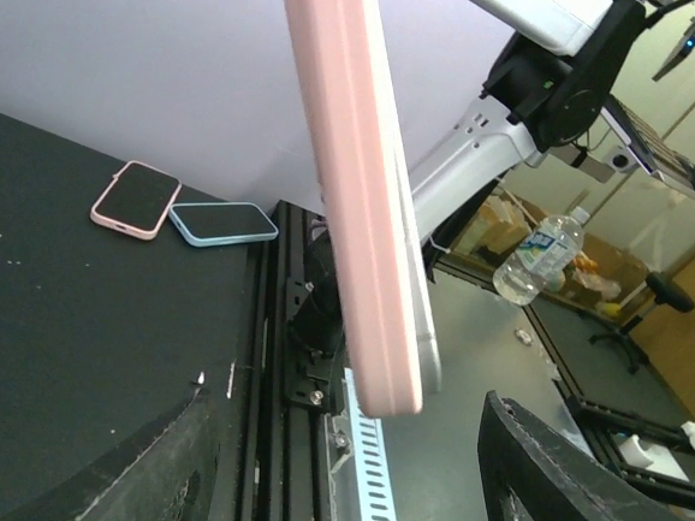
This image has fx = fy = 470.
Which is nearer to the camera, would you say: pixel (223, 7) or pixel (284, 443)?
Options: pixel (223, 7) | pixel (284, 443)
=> pixel (284, 443)
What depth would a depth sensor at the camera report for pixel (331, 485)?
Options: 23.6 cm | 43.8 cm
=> 43.8 cm
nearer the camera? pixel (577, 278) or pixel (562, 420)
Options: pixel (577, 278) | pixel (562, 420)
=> pixel (562, 420)
